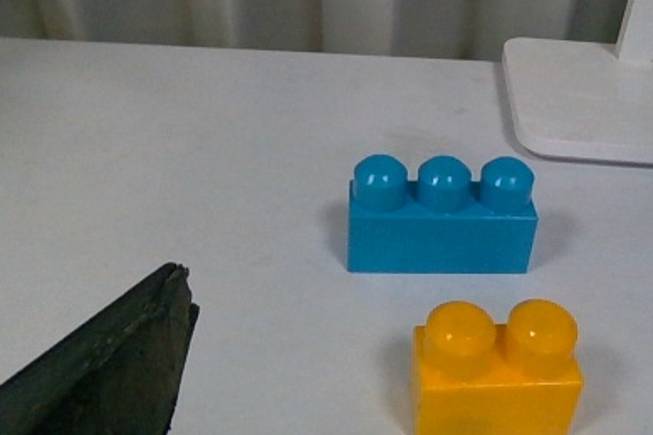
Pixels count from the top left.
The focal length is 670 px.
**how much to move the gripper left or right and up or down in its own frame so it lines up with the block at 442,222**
right by 11 mm; down by 122 mm

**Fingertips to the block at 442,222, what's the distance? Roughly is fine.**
228 mm

